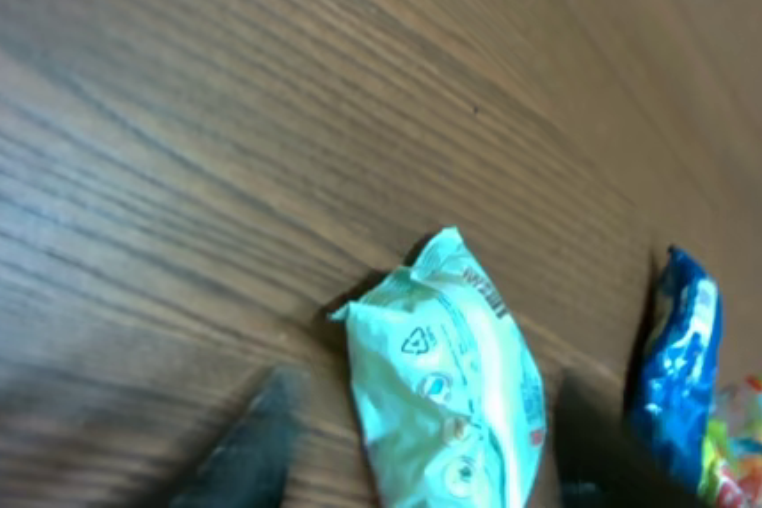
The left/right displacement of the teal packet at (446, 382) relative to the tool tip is 9 millimetres to the right.
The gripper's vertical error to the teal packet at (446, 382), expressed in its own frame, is 67 millimetres down.
